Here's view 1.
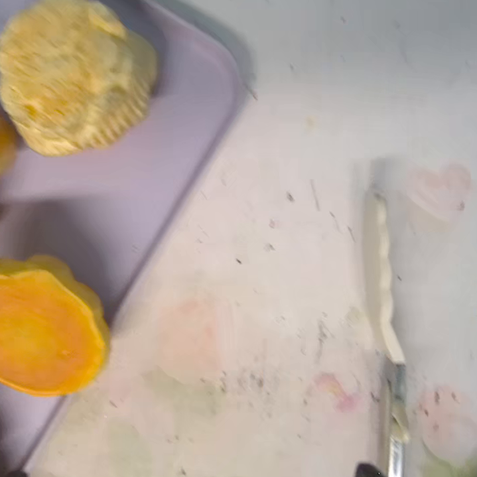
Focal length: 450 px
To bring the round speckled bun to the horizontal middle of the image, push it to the right.
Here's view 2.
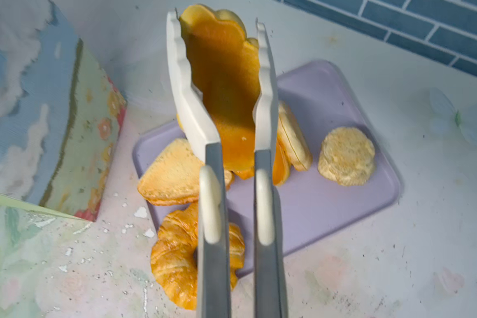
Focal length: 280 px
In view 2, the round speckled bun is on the right.
